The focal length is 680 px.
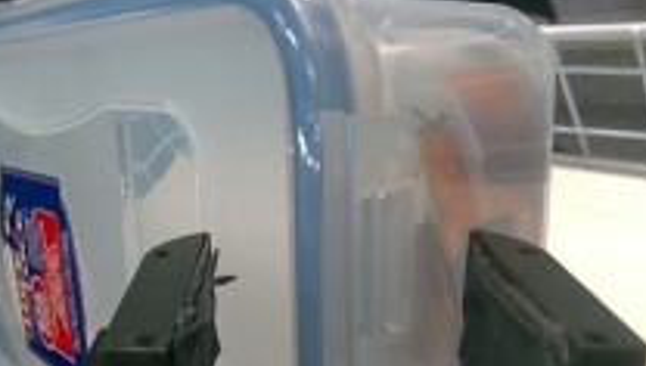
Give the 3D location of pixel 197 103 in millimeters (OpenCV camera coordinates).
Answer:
(-23, -14, 121)

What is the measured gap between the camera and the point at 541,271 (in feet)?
0.30

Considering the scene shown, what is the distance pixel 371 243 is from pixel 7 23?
0.499 ft

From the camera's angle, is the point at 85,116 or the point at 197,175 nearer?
the point at 197,175

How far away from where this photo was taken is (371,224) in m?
0.10

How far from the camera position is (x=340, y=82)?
0.09 meters

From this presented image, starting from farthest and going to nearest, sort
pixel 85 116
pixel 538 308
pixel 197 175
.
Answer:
pixel 85 116, pixel 197 175, pixel 538 308

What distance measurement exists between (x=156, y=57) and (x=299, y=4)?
0.05 metres

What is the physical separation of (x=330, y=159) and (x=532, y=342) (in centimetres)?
3.4

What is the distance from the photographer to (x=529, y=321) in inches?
3.21

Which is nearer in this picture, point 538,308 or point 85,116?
point 538,308

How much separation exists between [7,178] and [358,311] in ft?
0.54

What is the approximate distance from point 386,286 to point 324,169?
0.02 meters

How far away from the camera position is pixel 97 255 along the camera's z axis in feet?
0.60

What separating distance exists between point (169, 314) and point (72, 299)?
0.14 m

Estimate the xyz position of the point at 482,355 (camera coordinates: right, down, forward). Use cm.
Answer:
(2.3, 2.5, 9.5)

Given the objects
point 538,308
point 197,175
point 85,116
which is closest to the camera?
point 538,308

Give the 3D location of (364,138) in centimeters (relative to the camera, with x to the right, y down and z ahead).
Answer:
(0.6, -0.6, 9.4)

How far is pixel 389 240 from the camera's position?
0.10 meters

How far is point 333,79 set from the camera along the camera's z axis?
0.09m

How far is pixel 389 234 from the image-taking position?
9.9 cm

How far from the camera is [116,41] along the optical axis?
15.0cm
